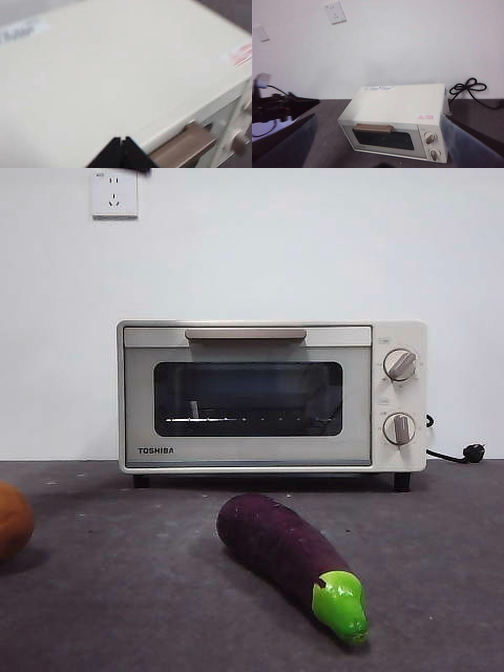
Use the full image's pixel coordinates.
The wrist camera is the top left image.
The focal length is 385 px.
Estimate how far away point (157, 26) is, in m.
0.441
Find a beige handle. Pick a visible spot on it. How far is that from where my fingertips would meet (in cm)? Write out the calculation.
Where the fingertips would meet: pixel (124, 165), depth ≈ 12.3 cm
Beige handle: pixel (182, 153), depth ≈ 32.4 cm
Forward = object depth − fingertip depth = 32.4 − 12.3 = 20.1 cm
Right of the fingertips ≈ 5.0 cm
Down from the fingertips ≈ 3.9 cm
Total distance = √(forward² + right² + down²) = √(20.1² + 5.0² + 3.9²) = 21.1 cm
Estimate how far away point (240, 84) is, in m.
0.387
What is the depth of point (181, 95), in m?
0.357
